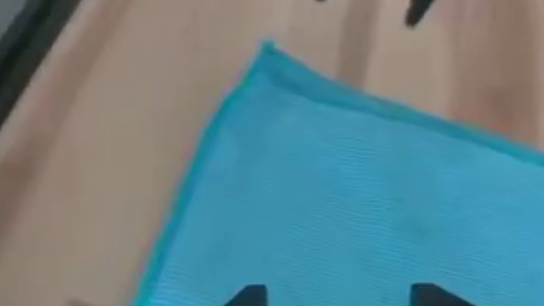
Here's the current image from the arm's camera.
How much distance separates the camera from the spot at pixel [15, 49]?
0.265 metres
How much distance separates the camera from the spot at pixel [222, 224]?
0.230 metres
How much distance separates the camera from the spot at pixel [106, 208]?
0.228 metres
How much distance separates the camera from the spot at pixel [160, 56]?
0.277 metres
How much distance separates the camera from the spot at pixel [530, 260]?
0.238 metres
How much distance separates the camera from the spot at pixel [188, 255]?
0.221 metres
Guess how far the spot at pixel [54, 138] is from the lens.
0.243 metres
